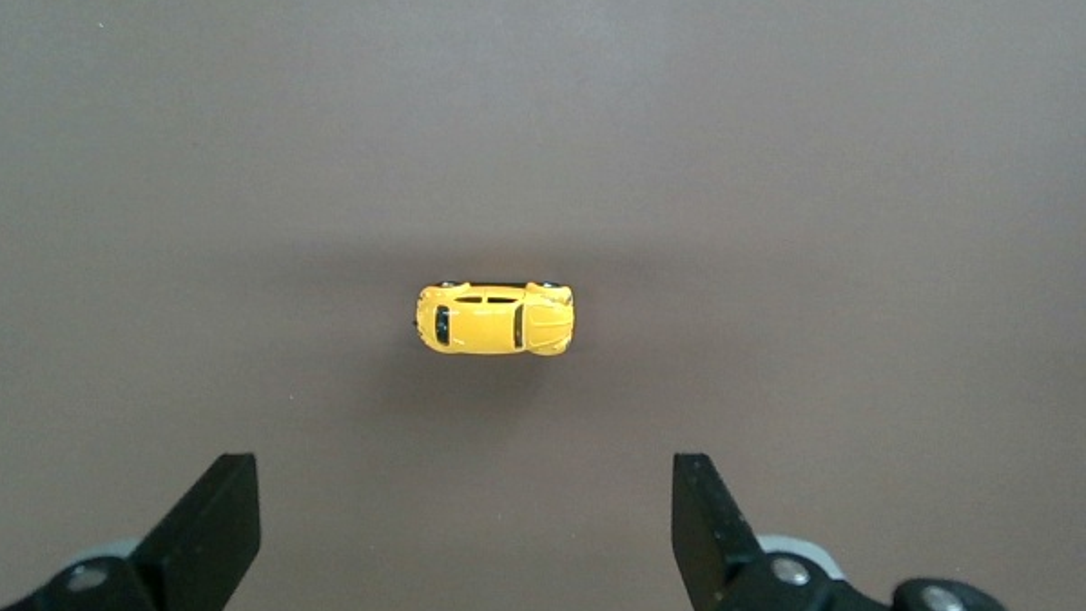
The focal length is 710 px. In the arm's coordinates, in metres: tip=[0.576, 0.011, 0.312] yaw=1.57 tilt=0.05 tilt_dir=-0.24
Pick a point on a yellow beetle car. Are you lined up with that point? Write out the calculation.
Yellow beetle car: pixel (463, 316)
Spot straight below the gripper: (502, 228)
Error right in the picture ~ -0.025 m
Error up in the picture ~ -0.050 m
Picture right, in the arm's axes = (cos(yaw), sin(yaw)) = (cos(1.57), sin(1.57)) = (0.001, 1.000)
Picture up, in the arm's axes = (-sin(yaw), cos(yaw)) = (-1.000, 0.001)
Move = error right * picture right + error up * picture up = -0.025 * (0.001, 1.000) + (-0.050) * (-1.000, 0.001) = (0.050, -0.025) m
New position = tip + move = (0.576, 0.011) + (0.050, -0.025) = (0.626, -0.014) m
Length of the move = sqrt(0.050**2 + (-0.025)**2) = 0.056 m
Lined up (within 0.02 m)? 0.056 >= 0.02, so no
